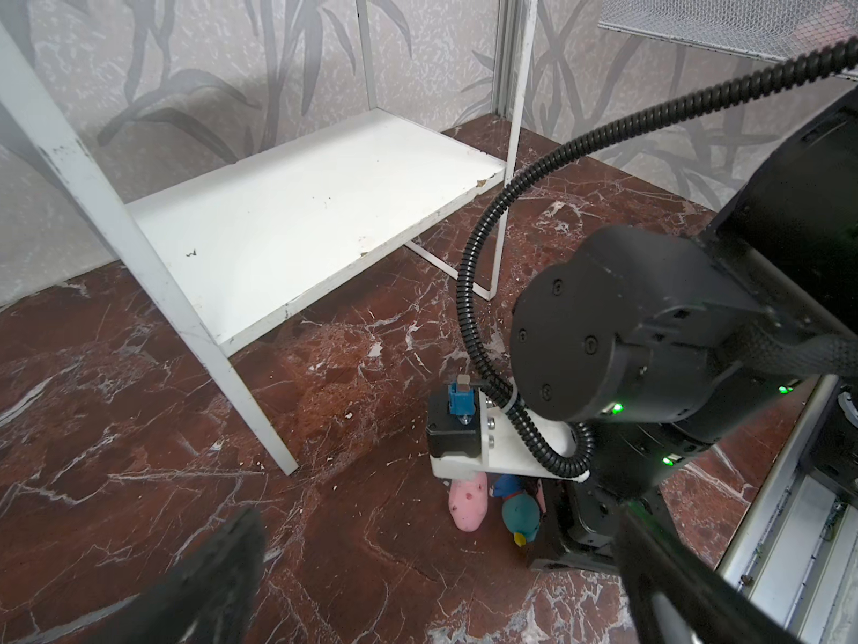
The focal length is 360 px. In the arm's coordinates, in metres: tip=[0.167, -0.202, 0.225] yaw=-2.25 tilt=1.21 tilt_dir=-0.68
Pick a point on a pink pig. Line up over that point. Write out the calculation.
Pink pig: at (466, 497)
Spot straight below the gripper: (433, 623)
Offset right in the image ≈ 0.026 m
Offset up in the image ≈ 0.070 m
Image right, in the arm's axes = (cos(yaw), sin(yaw)) = (cos(-2.25), sin(-2.25)) = (-0.628, -0.778)
Image up, in the arm's axes = (-sin(yaw), cos(yaw)) = (0.778, -0.628)
Move = offset right × image right + offset up × image up = 0.026 × (-0.628, -0.778) + 0.070 × (0.778, -0.628) = (0.038, -0.064) m
Goal = tip + move = (0.167, -0.202) + (0.038, -0.064) = (0.205, -0.266) m
Distance to move = √(0.038² + (-0.064)²) = 0.074 m
Lined up to begin with (within 0.02 m)? 0.074 ≥ 0.02, so no
